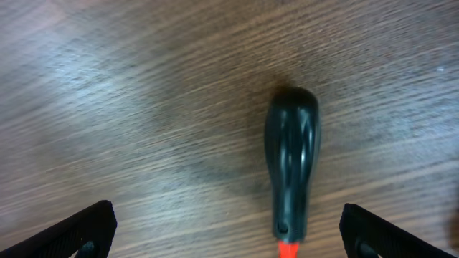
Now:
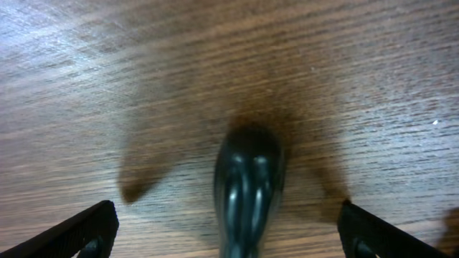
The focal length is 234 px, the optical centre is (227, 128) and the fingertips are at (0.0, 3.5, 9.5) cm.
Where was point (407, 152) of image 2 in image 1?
[421, 98]
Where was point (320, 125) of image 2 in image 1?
[344, 84]
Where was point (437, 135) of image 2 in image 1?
[444, 80]
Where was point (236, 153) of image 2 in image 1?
[281, 110]
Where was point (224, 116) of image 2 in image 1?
[266, 87]
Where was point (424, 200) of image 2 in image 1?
[443, 141]
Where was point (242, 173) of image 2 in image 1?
[289, 126]
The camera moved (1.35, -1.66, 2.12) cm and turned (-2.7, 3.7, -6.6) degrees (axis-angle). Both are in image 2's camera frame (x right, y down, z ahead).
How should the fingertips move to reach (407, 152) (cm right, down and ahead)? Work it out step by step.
Same point in image 1: (421, 98)
Lens distortion: small
Corrected for the turn = (421, 98) rotated by (2.7, -3.7, 6.6) degrees = (400, 109)
Parallax in y = 109 - 152 = -43 px
Pixels from centre = 109 - 128 = -19 px
Depth = (focal length * move down - pixels from centre * move ahead) / parallax = (234 * (-1.66) - (-19) * 2.12) / (-43) = (-388.44 - (-40.28)) / (-43) = -348.16 / (-43) = 8.1 cm
Right of the camera = (x - centre x) * depth / focal length = (407 - 227) * 8.1 / 234 = 6.2 cm
Down from the camera = (y - centre y) * depth / focal length = (152 - 128) * 8.1 / 234 = 0.8 cm
From the fingertips = (right, down, depth) - fingertips = (6.2, 0.8, 8.1) - (0.0, 3.5, 9.5) = (6.2, -2.7, -1.4) cm
If I closed now, would that point be between the fingertips? no
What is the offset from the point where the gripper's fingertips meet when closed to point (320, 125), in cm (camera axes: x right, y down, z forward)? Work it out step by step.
Same point in image 1: (344, 84)
Lens distortion: small
Corrected for the turn = (344, 84) rotated by (2.7, -3.7, 6.6) degrees = (331, 87)
Parallax in y = 87 - 125 = -38 px
Pixels from centre = 87 - 128 = -41 px
Depth = (focal length * move down - pixels from centre * move ahead) / parallax = (234 * (-1.66) - (-41) * 2.12) / (-38) = (-388.44 - (-86.92)) / (-38) = -301.52 / (-38) = 7.9 cm
Right of the camera = (x - centre x) * depth / focal length = (320 - 227) * 7.9 / 234 = 3.1 cm
Down from the camera = (y - centre y) * depth / focal length = (125 - 128) * 7.9 / 234 = -0.1 cm
From the fingertips = (right, down, depth) - fingertips = (3.1, -0.1, 7.9) - (0.0, 3.5, 9.5) = (3.1, -3.6, -1.6) cm
If I closed now, would that point be between the fingertips? no
